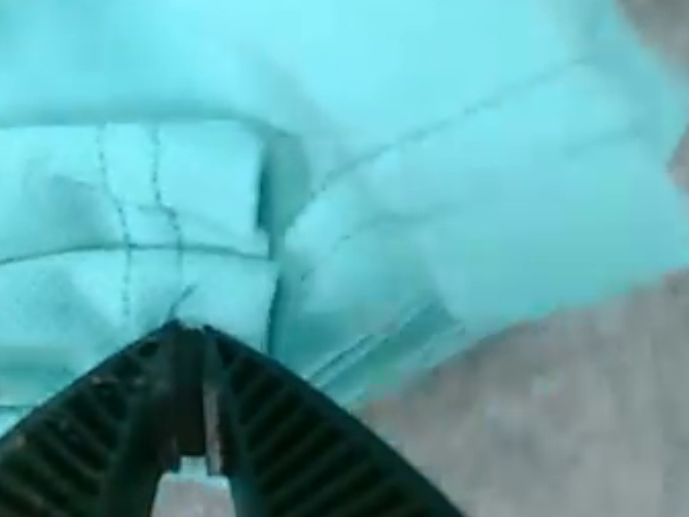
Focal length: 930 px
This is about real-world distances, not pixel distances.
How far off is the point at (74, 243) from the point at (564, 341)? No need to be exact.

about 8 cm

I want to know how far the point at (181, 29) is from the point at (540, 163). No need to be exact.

about 5 cm

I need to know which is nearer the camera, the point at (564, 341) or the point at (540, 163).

the point at (540, 163)

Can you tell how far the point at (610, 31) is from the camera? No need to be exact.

about 13 cm

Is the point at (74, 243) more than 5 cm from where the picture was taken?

yes

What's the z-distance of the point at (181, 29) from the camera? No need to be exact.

about 13 cm

